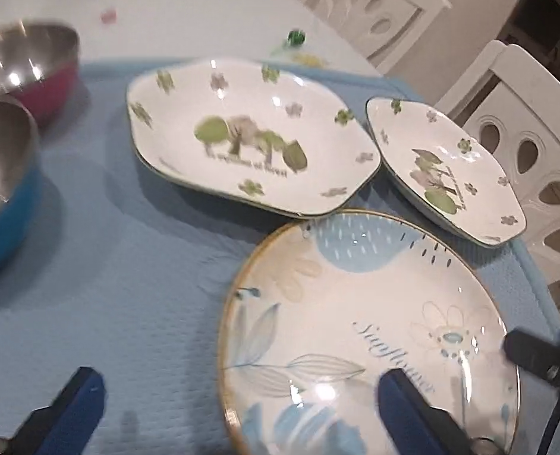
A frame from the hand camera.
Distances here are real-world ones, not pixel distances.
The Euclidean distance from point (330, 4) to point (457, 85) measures 0.416m.
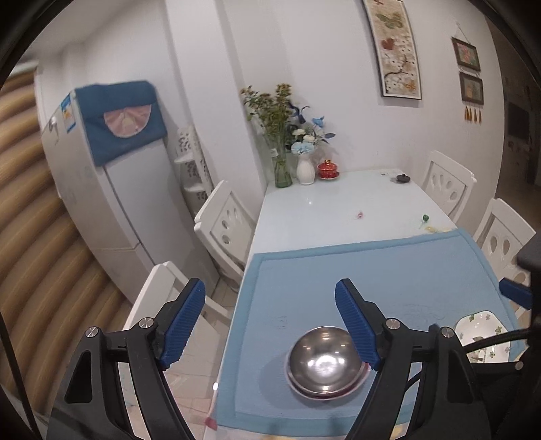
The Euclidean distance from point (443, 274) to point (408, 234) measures 0.206m.
